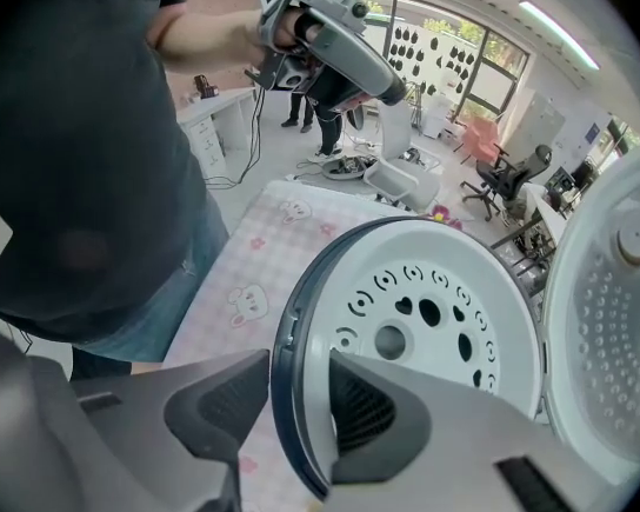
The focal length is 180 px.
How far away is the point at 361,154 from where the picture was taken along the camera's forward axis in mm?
2168

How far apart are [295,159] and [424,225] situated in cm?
217.0

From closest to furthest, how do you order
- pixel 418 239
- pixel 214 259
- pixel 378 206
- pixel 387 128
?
pixel 418 239
pixel 214 259
pixel 378 206
pixel 387 128

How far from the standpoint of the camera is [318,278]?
0.414 feet

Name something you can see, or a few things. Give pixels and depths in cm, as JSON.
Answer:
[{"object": "steamer tray", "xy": [444, 310], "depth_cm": 16.0}]

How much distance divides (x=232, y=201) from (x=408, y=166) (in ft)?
5.25

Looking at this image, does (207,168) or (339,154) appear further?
(339,154)

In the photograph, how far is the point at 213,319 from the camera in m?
0.29

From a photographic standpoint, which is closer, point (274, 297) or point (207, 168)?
point (274, 297)

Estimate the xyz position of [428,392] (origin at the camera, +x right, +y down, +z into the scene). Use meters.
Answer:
(0.043, 0.051, 0.052)

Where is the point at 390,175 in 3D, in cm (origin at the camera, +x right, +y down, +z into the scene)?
(47.6, -53.8, 112.1)

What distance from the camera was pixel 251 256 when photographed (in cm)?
37.1

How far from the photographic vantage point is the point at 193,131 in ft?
4.11

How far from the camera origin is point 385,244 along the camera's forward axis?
15.3 centimetres

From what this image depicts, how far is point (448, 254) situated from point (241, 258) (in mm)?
366

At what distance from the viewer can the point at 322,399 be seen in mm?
86

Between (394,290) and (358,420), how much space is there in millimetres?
113

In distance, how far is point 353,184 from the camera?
175.5cm
